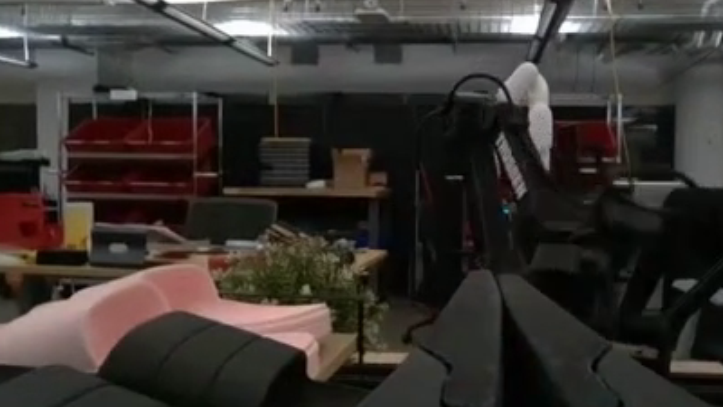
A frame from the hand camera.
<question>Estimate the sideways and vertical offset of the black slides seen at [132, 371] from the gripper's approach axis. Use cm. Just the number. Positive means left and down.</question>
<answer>(+14.5, +9.9)</answer>
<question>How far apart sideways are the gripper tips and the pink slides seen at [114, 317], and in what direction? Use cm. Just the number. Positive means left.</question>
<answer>+23.3</answer>
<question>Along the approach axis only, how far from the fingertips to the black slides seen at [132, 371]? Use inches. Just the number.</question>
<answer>4.5</answer>
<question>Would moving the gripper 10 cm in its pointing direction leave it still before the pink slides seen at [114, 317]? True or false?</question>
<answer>True.</answer>
